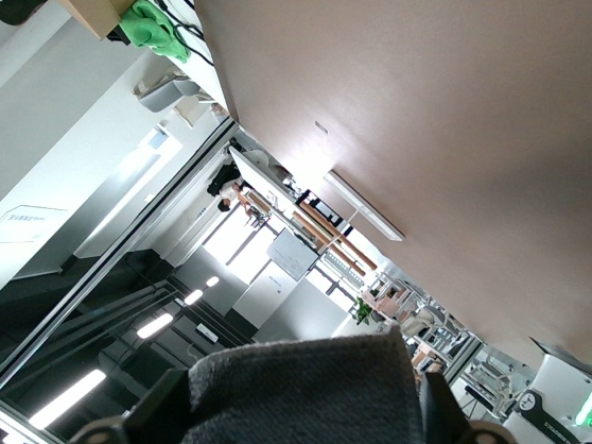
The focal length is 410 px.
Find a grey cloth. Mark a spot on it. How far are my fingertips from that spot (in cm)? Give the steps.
Where the fingertips would meet: at (309, 381), depth ≈ 16.4 cm
Grey cloth: at (320, 411), depth ≈ 14.1 cm
Forward = object depth - fingertip depth = 14.1 - 16.4 = -2.3 cm
Right of the fingertips ≈ 0.5 cm
Down from the fingertips ≈ 0.2 cm
Total distance = sqrt(forward^2 + right^2 + down^2) = sqrt((-2.3)^2 + 0.5^2 + 0.2^2) = 2.4 cm
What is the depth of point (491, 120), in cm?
35.1
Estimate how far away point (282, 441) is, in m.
0.14
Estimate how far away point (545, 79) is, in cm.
27.0
